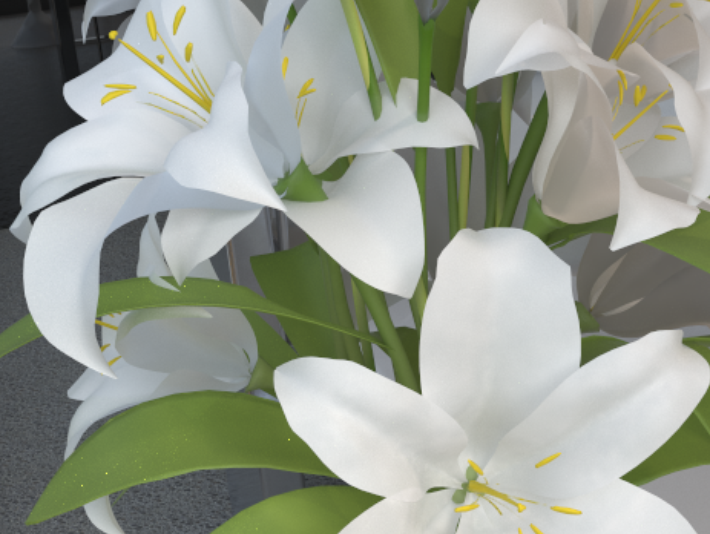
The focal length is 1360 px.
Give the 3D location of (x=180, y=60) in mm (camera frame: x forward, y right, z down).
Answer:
(626, -80, -95)

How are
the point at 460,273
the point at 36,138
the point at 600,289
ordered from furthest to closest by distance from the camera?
the point at 36,138 > the point at 600,289 > the point at 460,273

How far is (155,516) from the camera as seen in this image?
7.61 ft

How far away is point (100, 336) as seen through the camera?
3.11m

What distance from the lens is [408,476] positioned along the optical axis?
1.90ft

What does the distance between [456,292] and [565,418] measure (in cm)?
7

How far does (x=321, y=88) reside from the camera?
25.7 inches

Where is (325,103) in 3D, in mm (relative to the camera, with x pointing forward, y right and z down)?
(654, -14, -79)

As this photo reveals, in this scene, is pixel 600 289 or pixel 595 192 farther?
pixel 600 289

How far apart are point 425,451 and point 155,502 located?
1840mm

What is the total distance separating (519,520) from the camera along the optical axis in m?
0.62

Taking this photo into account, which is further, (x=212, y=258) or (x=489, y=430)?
(x=212, y=258)

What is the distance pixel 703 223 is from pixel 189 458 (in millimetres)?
260

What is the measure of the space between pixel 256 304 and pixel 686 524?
0.22m

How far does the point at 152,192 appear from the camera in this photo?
1.74 feet

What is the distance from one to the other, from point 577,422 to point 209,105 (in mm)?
207

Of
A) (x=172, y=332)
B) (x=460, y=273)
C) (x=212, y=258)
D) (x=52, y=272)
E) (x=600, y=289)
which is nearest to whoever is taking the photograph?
(x=52, y=272)

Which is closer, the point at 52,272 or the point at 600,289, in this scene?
the point at 52,272

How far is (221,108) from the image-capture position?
1.63 feet

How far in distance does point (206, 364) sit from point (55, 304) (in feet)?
0.67

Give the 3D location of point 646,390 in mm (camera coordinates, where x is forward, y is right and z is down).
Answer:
(566, 122, 52)

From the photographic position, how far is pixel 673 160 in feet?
2.10

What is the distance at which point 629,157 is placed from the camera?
636 millimetres
